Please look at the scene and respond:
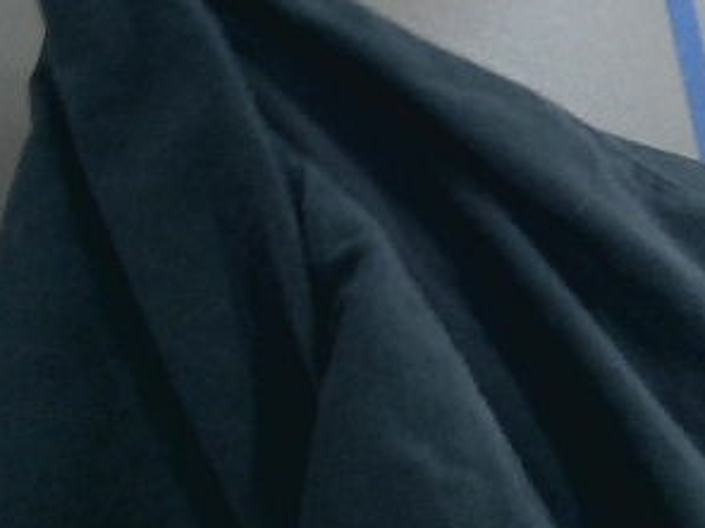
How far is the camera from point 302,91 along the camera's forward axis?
242 mm

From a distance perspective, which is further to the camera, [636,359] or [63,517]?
[636,359]

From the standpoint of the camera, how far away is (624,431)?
22.6 cm

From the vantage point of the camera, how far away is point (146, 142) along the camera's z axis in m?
0.23

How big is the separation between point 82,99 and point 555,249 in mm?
106

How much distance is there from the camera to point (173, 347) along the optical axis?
0.722 feet

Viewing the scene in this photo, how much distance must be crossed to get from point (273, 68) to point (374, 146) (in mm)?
28

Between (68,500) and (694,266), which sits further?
(694,266)

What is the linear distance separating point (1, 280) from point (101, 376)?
0.03 meters

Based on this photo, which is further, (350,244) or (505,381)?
(505,381)

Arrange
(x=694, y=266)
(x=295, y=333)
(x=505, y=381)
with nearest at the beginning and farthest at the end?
1. (x=295, y=333)
2. (x=505, y=381)
3. (x=694, y=266)

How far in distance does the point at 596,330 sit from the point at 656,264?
0.084 feet

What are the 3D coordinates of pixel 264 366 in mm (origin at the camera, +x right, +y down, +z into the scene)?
(-17, 20, 214)

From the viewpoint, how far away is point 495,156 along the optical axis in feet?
0.79

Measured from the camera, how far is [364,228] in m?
0.21

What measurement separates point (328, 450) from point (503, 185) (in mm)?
77

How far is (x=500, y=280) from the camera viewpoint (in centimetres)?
23.9

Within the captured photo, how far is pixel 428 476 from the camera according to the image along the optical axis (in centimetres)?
19.4

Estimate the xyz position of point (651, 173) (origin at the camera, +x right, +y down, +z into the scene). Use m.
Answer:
(0.074, -0.023, 0.271)

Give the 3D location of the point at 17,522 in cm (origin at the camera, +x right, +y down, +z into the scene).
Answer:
(-6.2, 4.8, 21.0)

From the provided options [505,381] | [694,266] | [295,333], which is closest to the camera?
[295,333]

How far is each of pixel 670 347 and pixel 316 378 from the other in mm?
89

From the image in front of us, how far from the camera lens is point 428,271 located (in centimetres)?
23.9
